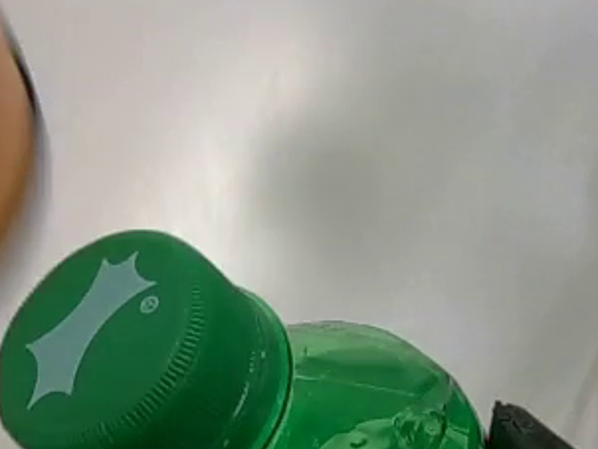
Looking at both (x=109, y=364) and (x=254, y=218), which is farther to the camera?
(x=254, y=218)

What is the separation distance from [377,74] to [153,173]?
5.26 inches

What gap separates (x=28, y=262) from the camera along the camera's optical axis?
15.17 inches

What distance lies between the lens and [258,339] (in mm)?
102

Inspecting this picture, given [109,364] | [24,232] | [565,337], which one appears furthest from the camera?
[565,337]

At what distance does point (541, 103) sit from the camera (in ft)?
1.482

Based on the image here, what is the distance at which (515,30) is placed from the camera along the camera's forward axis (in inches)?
18.07

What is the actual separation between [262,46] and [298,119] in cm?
4.3

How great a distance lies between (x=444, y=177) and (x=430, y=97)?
45 millimetres

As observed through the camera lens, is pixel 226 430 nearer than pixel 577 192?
Yes

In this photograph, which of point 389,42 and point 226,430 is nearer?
point 226,430

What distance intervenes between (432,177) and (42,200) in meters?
0.203

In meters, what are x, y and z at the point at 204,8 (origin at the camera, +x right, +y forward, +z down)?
(-0.048, 0.428, -0.112)

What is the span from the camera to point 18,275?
0.383 metres

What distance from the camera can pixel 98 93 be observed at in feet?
1.340

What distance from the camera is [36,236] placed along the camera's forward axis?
38.9 cm

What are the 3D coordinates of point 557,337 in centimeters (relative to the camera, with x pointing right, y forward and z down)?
(14.5, 42.3, 6.3)

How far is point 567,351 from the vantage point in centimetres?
42.2

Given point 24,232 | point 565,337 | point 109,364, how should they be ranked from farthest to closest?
point 565,337 > point 24,232 > point 109,364

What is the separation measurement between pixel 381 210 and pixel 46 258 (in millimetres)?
172

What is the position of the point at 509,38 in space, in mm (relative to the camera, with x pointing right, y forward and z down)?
(123, 457, -107)

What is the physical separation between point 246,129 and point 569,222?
189 millimetres

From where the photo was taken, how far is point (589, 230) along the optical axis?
440mm
